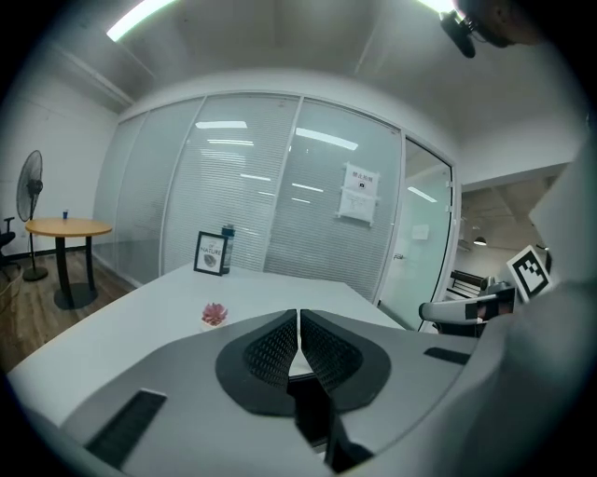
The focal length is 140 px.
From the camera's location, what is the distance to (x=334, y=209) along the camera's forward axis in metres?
1.130

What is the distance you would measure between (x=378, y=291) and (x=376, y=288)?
0.126 ft

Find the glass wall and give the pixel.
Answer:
(276, 168)

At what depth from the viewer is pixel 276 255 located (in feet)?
3.724

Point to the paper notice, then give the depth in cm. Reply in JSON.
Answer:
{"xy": [360, 197], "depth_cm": 112.6}

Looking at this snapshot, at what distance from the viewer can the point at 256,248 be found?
1113mm

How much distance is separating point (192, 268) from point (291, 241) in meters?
0.723

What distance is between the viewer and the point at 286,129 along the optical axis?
107.2cm

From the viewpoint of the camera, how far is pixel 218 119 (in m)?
1.038

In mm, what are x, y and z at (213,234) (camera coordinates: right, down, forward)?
(-418, -30, 633)

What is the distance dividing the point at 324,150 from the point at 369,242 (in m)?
0.907

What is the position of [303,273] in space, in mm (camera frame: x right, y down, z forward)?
(47, 277, 1152)

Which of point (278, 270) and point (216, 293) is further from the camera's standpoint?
point (278, 270)

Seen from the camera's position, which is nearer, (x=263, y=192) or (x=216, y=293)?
(x=216, y=293)

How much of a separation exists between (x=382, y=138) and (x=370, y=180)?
1.748ft

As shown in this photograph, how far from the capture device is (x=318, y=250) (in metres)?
1.146

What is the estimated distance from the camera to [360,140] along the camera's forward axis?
3.607 feet

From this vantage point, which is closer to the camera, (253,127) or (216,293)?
(216,293)

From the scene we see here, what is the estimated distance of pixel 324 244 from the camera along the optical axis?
1.145 metres

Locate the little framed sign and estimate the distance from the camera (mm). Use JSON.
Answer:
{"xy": [212, 252], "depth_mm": 628}
